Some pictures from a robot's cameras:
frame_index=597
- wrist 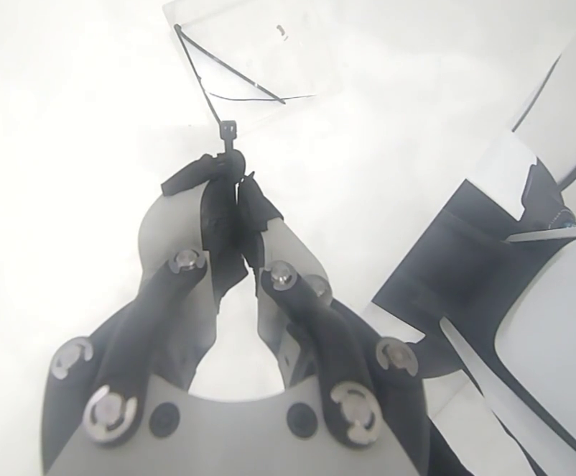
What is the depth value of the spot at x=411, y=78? 26.6 centimeters
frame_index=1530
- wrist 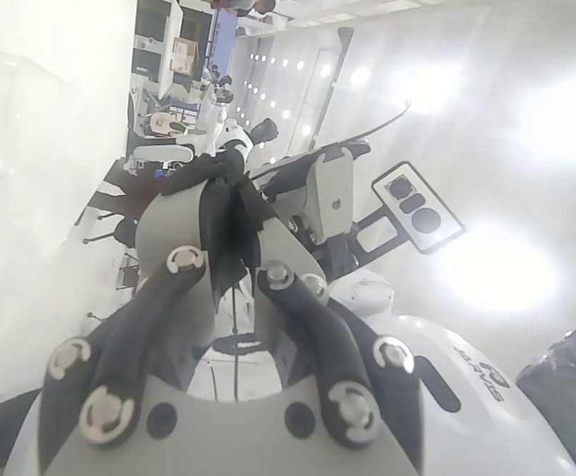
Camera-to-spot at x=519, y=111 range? 395.5 centimeters
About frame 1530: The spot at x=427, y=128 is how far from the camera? 471.9 centimeters
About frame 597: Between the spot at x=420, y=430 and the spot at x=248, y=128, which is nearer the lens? The spot at x=420, y=430
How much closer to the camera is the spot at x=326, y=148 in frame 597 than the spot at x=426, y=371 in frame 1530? 19.8 centimeters
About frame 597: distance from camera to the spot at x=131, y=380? 6.5 centimeters
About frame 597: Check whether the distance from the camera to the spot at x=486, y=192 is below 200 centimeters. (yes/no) Yes
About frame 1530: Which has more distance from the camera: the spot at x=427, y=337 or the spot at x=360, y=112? The spot at x=360, y=112
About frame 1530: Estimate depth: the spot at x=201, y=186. 11.6 centimeters
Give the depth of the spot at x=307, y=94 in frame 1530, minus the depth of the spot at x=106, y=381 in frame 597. 625.2 centimeters
